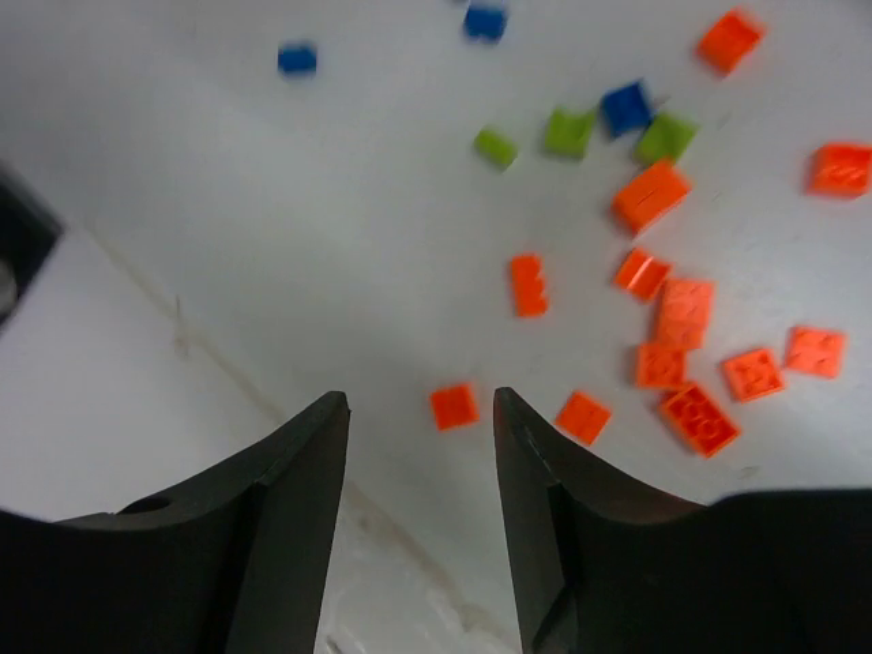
Q1. Horizontal direction for moving the small yellow-green plastic cube at x=671, y=132 to the small curved orange lego at x=525, y=269? (left/right)
(a) left
(b) right
A1. a

Q2. To get the small curved orange lego at x=525, y=269 to the small yellow-green plastic cube at x=671, y=132, which way does it have to go in the frame: down or up?
(a) up
(b) down
A2. a

Q3. If the gripper moves 0.2 meters straight forward, do its fingertips overshoot the position level with the small yellow-green plastic cube at x=671, y=132?
(a) No
(b) Yes
A3. b

